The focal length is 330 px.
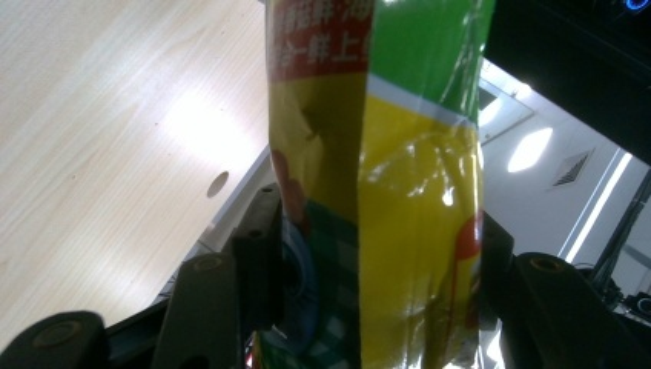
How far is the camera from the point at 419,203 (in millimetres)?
65

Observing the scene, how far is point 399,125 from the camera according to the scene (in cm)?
6.1

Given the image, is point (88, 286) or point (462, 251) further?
point (88, 286)

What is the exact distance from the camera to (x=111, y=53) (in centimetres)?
21.6

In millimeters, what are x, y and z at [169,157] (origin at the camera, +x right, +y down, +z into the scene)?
(-166, -28, 355)

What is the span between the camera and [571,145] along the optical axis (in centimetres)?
293.3

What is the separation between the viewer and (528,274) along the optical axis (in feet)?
0.222

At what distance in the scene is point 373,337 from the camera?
0.227 ft

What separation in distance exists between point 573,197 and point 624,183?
35.1cm

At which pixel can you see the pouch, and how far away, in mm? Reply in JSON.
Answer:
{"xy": [398, 191], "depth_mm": 63}

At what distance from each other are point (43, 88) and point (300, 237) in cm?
21.1

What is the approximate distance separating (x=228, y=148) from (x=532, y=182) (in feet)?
10.263

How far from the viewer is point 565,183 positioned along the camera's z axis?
9.054 ft

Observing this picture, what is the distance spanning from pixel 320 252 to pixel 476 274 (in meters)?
0.035

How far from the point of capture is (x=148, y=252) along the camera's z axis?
1.485 feet

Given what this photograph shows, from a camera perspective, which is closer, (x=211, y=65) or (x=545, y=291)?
(x=545, y=291)

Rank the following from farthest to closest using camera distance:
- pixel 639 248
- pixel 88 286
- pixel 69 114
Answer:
pixel 639 248 > pixel 88 286 > pixel 69 114

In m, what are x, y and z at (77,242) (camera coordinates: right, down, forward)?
(-0.228, 0.053, 0.305)
